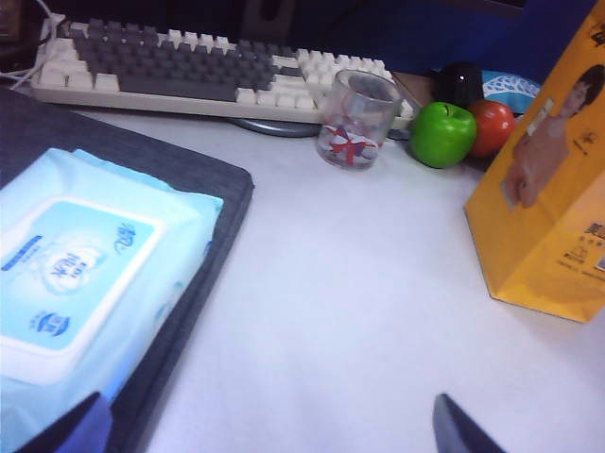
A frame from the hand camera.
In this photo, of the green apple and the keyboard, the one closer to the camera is the keyboard.
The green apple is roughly 7.7 cm across.
